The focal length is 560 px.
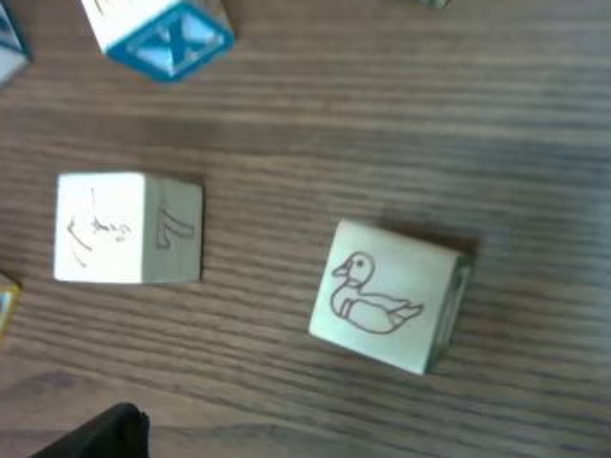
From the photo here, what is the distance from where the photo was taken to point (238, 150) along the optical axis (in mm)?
185

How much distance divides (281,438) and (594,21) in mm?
151

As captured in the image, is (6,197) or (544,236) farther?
(6,197)

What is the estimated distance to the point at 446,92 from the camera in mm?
157

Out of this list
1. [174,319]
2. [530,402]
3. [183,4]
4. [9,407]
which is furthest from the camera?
[9,407]

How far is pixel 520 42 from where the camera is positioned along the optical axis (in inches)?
5.88

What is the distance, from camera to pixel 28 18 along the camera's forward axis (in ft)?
0.74

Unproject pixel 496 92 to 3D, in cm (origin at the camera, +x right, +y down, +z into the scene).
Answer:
(5.4, -3.9, 15.1)

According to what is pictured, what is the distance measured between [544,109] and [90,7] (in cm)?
13.2

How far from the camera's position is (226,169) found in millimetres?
187

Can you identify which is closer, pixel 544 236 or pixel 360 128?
pixel 544 236

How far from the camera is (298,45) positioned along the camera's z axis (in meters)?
0.18

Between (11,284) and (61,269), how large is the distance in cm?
6.0

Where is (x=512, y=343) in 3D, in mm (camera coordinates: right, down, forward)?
(56, 31, 146)

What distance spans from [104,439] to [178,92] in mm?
136

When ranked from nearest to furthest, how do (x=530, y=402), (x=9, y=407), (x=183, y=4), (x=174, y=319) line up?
(x=530, y=402)
(x=183, y=4)
(x=174, y=319)
(x=9, y=407)

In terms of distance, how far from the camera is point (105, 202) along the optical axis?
0.17m

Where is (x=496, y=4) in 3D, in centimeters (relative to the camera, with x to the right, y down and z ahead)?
(5.4, -6.4, 15.3)

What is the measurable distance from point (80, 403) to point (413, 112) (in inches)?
5.93

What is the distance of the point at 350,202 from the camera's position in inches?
6.62

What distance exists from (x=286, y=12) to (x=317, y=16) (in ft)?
0.04

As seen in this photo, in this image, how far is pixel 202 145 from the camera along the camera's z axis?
0.627ft

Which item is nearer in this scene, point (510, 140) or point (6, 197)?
point (510, 140)
